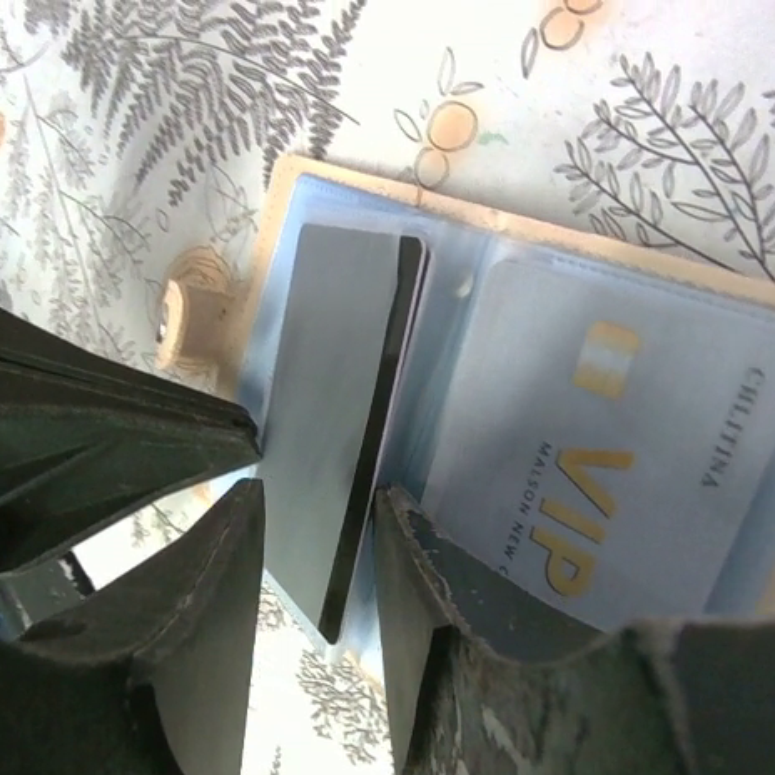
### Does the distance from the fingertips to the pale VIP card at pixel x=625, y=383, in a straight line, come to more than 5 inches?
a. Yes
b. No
b. No

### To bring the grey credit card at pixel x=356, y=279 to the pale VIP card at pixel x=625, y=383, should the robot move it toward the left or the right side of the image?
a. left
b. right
b. right

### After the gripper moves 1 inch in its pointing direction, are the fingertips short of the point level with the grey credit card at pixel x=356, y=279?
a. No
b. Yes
b. Yes

